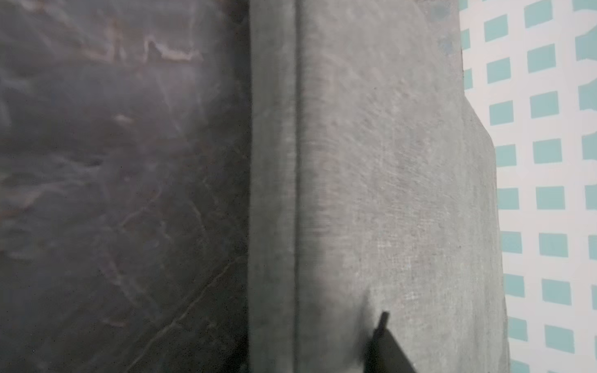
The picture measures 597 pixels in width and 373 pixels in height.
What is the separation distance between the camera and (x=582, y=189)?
0.34 meters

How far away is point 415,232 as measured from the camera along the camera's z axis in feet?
0.39

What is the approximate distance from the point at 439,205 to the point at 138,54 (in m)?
0.15

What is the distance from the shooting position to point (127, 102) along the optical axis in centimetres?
7.3

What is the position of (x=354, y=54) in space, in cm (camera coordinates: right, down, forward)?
(1.8, -4.0, 8.8)

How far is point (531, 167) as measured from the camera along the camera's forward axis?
373mm

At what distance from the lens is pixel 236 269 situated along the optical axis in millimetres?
94

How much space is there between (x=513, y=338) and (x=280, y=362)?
49.5cm

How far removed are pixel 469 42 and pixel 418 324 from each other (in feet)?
1.54

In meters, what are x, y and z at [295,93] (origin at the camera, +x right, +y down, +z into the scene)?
(0.000, -0.022, 0.071)

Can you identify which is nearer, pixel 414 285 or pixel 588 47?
pixel 414 285

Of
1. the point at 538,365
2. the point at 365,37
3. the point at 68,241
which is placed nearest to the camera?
the point at 68,241

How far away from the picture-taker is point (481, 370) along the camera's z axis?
21.0 centimetres

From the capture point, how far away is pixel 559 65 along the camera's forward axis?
1.153ft

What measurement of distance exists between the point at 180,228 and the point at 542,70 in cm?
49.8

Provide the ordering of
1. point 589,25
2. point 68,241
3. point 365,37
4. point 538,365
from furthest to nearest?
point 538,365, point 589,25, point 365,37, point 68,241

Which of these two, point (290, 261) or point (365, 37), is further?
point (365, 37)

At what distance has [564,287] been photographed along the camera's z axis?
349 millimetres

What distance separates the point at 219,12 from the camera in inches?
3.67

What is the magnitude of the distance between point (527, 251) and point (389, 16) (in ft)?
1.39

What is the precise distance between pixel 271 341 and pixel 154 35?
82 mm

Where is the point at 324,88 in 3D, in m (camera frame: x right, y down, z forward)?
(0.008, -0.025, 0.076)

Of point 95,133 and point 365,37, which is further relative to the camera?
point 365,37
